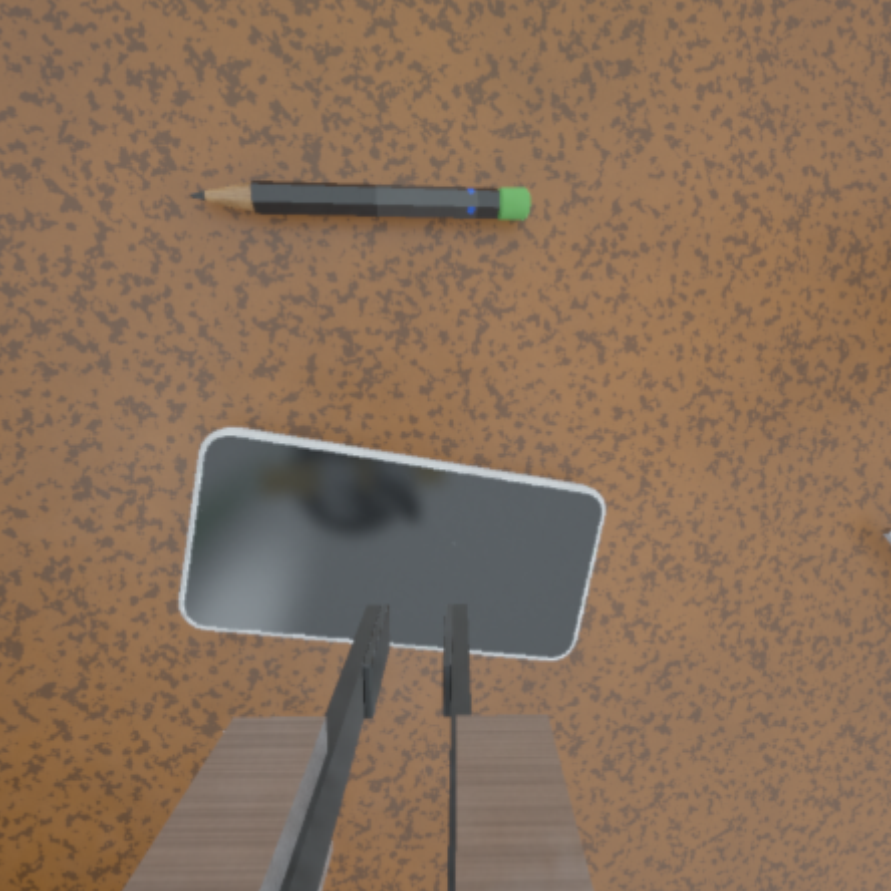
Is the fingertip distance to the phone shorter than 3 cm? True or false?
false
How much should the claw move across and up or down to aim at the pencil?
1.7 cm left, 11.3 cm up
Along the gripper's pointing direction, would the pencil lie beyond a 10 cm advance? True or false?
false
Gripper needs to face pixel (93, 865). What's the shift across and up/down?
12.0 cm left, 11.2 cm down
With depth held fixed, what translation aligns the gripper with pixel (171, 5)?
7.4 cm left, 16.6 cm up
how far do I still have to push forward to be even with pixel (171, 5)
5.4 cm
